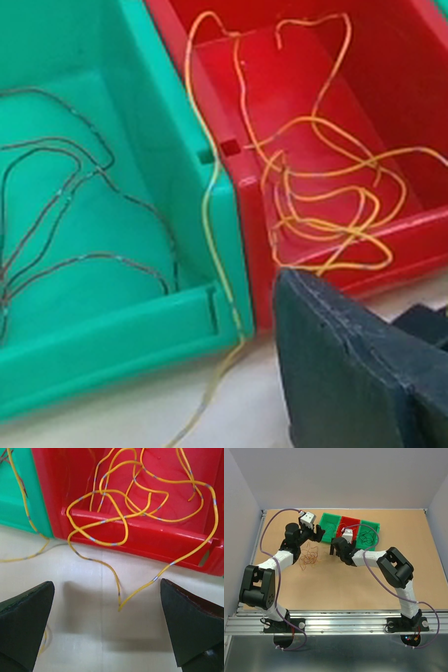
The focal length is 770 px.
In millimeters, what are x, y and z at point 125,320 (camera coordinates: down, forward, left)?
(37, 292, 38)

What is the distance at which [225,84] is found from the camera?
40.5 cm

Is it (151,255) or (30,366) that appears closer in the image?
(30,366)

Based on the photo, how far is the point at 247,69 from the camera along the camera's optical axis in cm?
41.1

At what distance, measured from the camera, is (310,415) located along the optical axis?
0.128 metres

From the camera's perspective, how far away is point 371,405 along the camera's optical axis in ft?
0.319

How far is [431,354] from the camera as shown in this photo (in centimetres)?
10.2

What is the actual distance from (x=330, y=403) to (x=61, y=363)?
0.190 metres

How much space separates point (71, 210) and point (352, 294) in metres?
0.133

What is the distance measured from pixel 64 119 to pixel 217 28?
92mm

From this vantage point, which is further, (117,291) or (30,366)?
(117,291)

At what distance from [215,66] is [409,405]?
34.0cm

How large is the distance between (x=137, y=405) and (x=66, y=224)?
0.091 metres

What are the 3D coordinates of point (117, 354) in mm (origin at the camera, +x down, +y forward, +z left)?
(50, 296, 41)

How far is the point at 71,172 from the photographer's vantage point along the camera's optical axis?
14.57 inches

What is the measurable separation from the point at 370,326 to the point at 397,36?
0.271 metres

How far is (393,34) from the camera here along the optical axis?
35.9 centimetres

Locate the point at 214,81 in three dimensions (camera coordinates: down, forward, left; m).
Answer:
(-0.074, 0.404, 0.006)

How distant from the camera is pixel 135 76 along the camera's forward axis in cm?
33.2

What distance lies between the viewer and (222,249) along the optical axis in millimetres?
292
